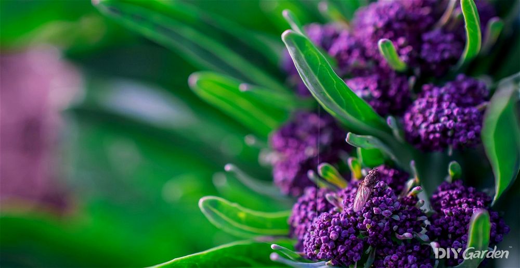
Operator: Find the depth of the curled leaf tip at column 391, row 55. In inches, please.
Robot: 5 inches
